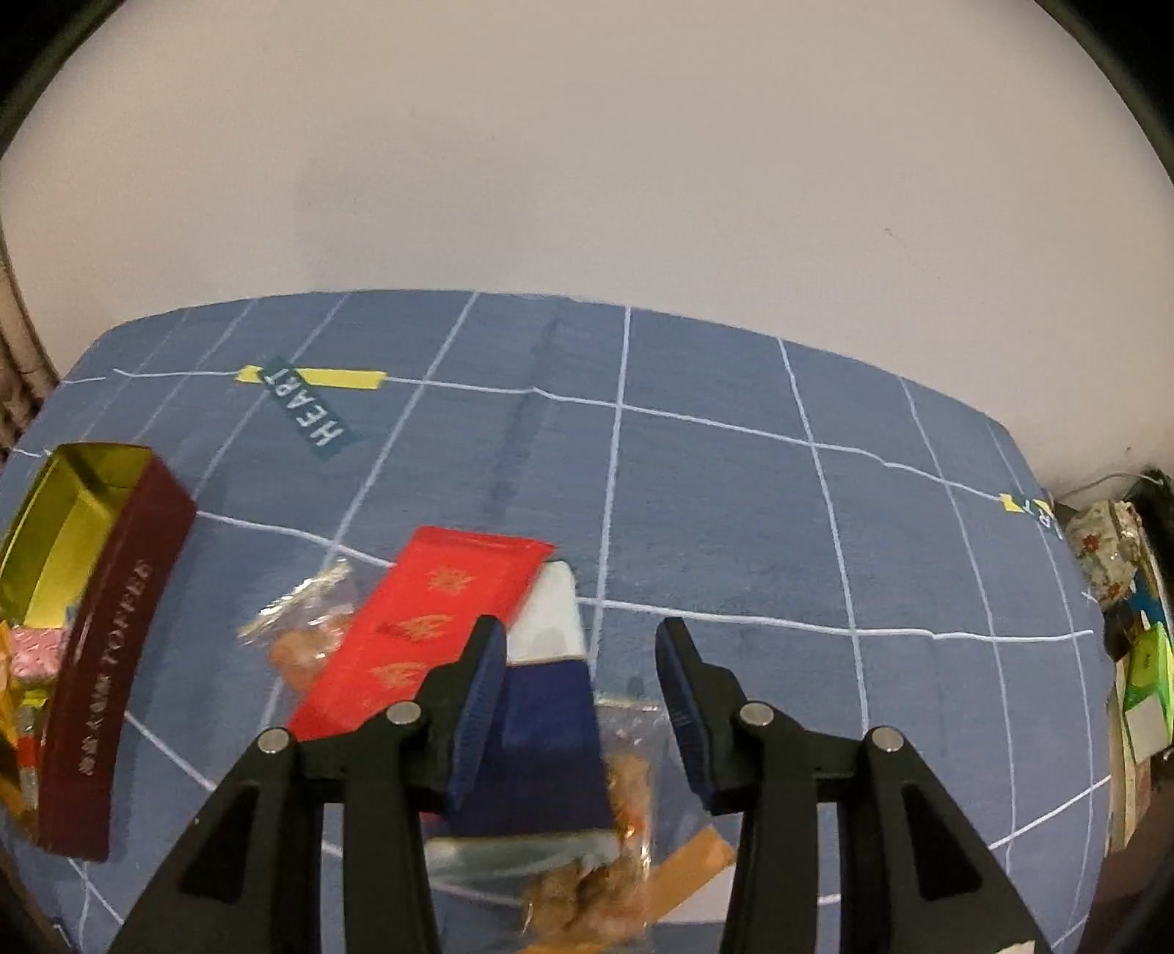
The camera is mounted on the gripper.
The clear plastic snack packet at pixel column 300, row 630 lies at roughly 16.2 cm from the camera.
